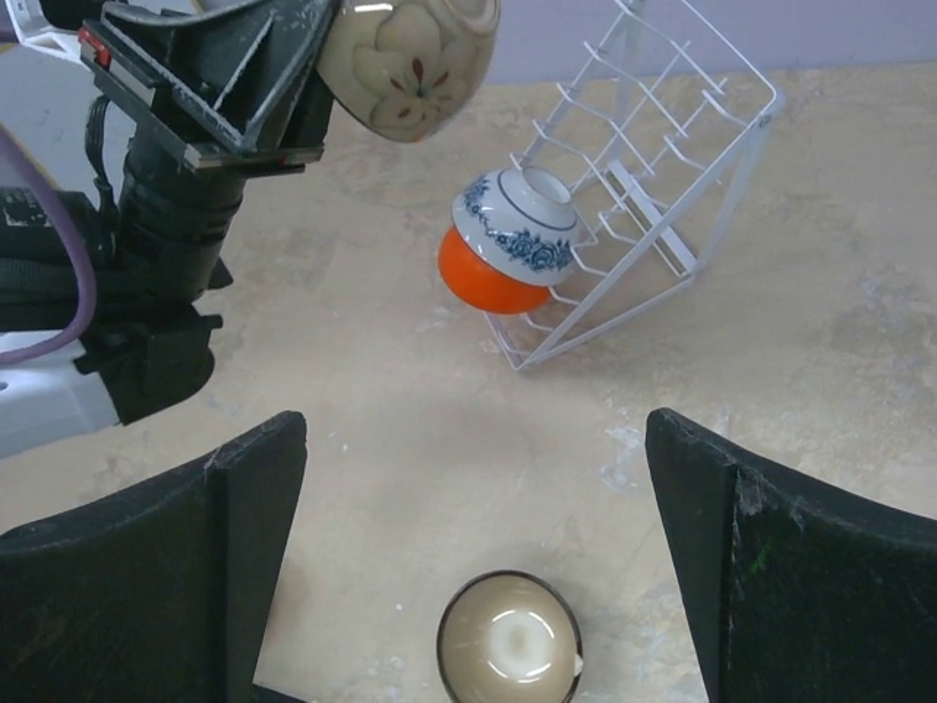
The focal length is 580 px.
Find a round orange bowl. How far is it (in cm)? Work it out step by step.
Pixel: (491, 290)
Opposite edges: (438, 251), (530, 311)
Apparent size = √((530 - 438)² + (311 - 251)²) = 110 px
Real size ≈ 9.5 cm
Depth = focal length × real size / apparent size = 580 × 9.5 / 110 = 50.1 cm
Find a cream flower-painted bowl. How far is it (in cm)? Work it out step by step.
Pixel: (410, 59)
Opposite edges: (318, 71), (486, 71)
Apparent size = 486 - 318 = 168 px
Real size ≈ 8.0 cm
Depth = focal length × real size / apparent size = 580 × 8.0 / 168 = 27.6 cm
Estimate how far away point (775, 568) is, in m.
0.081
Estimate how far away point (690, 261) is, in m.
0.542
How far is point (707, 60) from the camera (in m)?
0.624
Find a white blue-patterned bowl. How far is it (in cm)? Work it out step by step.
Pixel: (516, 227)
Opposite edges: (478, 177), (570, 270)
Apparent size = √((570 - 478)² + (270 - 177)²) = 131 px
Real size ≈ 10.7 cm
Depth = focal length × real size / apparent size = 580 × 10.7 / 131 = 47.4 cm
